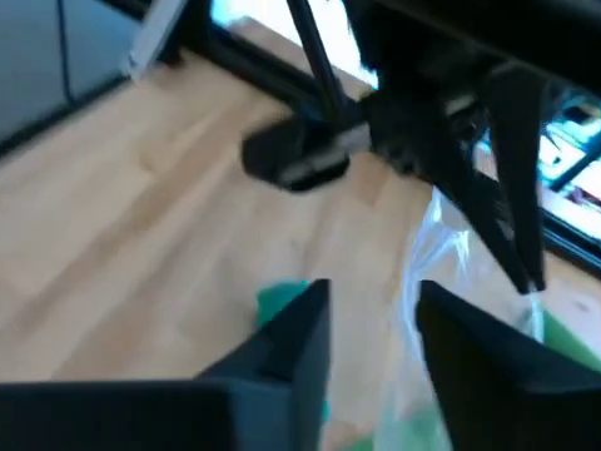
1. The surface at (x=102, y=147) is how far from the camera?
15.7 inches
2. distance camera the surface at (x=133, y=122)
17.0 inches
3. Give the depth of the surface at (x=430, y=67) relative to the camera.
5.4 inches
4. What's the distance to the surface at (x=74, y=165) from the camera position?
14.7 inches
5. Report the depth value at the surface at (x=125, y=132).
16.6 inches
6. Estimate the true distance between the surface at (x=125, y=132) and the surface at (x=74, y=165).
2.6 inches
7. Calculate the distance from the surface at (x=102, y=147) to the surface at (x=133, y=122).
2.0 inches
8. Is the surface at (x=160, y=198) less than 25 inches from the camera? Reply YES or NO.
YES
